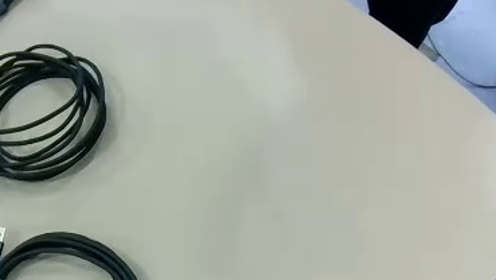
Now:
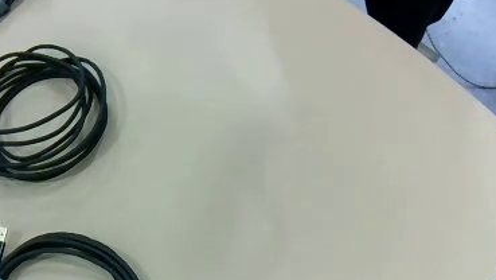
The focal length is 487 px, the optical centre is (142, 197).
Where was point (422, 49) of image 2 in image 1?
[423, 48]
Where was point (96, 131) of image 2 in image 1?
[94, 130]
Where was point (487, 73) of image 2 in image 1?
[487, 72]
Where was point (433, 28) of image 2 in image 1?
[434, 28]
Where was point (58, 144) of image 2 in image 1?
[56, 144]
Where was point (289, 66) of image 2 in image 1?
[288, 65]
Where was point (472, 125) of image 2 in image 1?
[472, 124]
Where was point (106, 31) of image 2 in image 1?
[105, 31]
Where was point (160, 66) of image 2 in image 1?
[159, 65]
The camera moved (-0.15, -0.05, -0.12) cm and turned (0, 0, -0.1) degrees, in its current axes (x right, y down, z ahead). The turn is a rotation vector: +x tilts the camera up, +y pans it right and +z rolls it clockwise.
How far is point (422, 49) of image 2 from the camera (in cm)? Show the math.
Match in image 1: (423, 48)
Lens distortion: too large to triangulate
Depth by eye ≈ 142.1 cm
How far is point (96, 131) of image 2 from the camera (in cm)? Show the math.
Match in image 1: (94, 130)
Lens distortion: small
Corrected for the turn = (94, 130) rotated by (0, 0, 0.1) degrees = (94, 130)
Shift in x = 94 − 96 = -2 px, too small to triangulate
Depth by eye ≈ 42.5 cm
